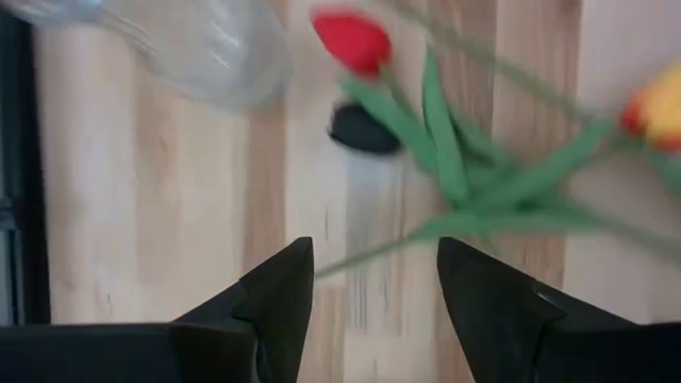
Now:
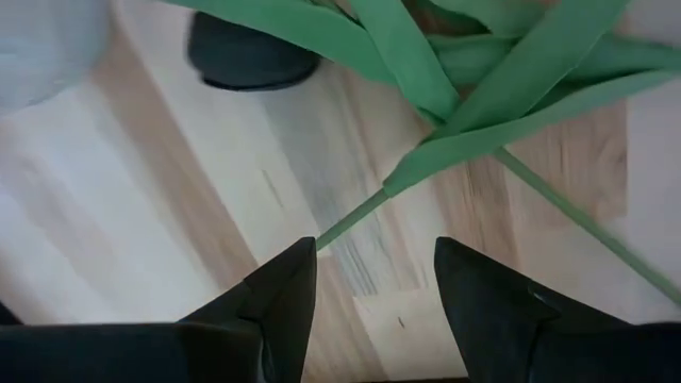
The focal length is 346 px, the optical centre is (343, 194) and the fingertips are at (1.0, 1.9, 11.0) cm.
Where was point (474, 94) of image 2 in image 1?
[483, 195]
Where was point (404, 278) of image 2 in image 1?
[392, 325]
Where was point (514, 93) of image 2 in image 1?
[509, 201]
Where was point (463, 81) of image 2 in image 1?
[478, 186]
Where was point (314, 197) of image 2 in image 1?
[352, 239]
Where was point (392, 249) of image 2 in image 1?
[391, 297]
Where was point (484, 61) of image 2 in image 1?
[490, 180]
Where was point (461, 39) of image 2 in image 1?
[479, 165]
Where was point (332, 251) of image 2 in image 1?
[346, 281]
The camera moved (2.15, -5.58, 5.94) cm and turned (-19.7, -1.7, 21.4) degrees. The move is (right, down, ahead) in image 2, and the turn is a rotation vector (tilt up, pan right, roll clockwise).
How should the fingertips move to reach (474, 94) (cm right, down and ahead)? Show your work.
In image 1: (483, 195)
Lens distortion: small
With the camera's turn undone = (483, 195) rotated by (19.7, 1.7, -21.4) degrees = (474, 13)
Shift in y = 13 - 94 = -81 px
Pixels from centre = 13 - 194 = -181 px
Depth = (focal length × move down - pixels from centre × move ahead) / shift = (346 × (-5.58) - (-181) × 5.94) / (-81) = (-1930.68 - (-1075.14)) / (-81) = -855.54 / (-81) = 10.6 cm
Right of the camera = (x - centre x) × depth / focal length = (474 - 343) × 10.6 / 346 = 4.0 cm
Down from the camera = (y - centre y) × depth / focal length = (94 - 194) × 10.6 / 346 = -3.1 cm
Offset = (right, down, depth) - fingertips = (4.0, -3.1, 10.6) - (1.0, 1.9, 11.0) = (3.0, -5.0, -0.4) cm
Between the fingers? no
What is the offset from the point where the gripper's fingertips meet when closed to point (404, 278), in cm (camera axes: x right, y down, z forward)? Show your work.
In image 1: (392, 325)
Lens distortion: small
With the camera's turn undone = (392, 325) rotated by (19.7, 1.7, -21.4) degrees = (420, 176)
Shift in y = 176 - 278 = -102 px
Pixels from centre = 176 - 194 = -18 px
Depth = (focal length × move down - pixels from centre × move ahead) / shift = (346 × (-5.58) - (-18) × 5.94) / (-102) = (-1930.68 - (-106.92)) / (-102) = -1823.76 / (-102) = 17.9 cm
Right of the camera = (x - centre x) × depth / focal length = (404 - 343) × 17.9 / 346 = 3.2 cm
Down from the camera = (y - centre y) × depth / focal length = (278 - 194) × 17.9 / 346 = 4.3 cm
Offset = (right, down, depth) - fingertips = (3.2, 4.3, 17.9) - (1.0, 1.9, 11.0) = (2.2, 2.4, 6.9) cm
Between the fingers? no
